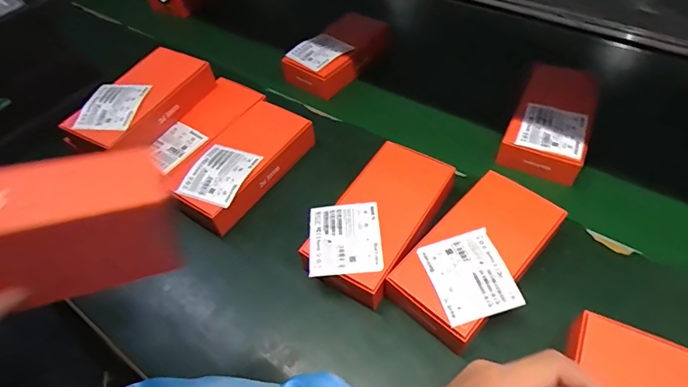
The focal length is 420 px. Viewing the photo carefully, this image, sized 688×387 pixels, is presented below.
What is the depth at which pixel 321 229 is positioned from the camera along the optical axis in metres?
0.445

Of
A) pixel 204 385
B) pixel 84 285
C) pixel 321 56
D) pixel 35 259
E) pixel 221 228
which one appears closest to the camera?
pixel 35 259

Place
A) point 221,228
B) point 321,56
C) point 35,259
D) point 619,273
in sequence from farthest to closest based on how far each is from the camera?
point 321,56 → point 221,228 → point 619,273 → point 35,259

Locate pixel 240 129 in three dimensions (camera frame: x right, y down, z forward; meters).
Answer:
(-0.145, -0.090, 0.596)

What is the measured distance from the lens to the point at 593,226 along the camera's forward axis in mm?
466

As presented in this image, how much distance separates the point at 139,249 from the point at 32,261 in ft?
0.180

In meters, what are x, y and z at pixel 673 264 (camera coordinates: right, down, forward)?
(0.336, 0.072, 0.433)

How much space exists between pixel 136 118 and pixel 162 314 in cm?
29.0

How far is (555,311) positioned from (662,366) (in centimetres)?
9.1

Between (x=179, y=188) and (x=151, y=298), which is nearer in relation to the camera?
(x=151, y=298)

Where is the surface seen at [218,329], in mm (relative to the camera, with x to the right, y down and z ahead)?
(-138, 150, 466)

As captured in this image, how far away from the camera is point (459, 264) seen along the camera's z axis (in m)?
0.402

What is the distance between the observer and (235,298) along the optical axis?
18.33 inches

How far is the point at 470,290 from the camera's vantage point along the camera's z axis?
0.384m

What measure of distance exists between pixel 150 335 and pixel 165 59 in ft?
1.409

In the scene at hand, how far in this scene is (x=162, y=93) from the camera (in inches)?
24.02

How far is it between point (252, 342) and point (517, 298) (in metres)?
0.285

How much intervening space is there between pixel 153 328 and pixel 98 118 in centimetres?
33.2

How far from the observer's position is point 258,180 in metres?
0.525

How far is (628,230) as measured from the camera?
0.458m

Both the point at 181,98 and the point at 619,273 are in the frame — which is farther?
the point at 181,98

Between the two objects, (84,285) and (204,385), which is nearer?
(84,285)

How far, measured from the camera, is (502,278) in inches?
15.33
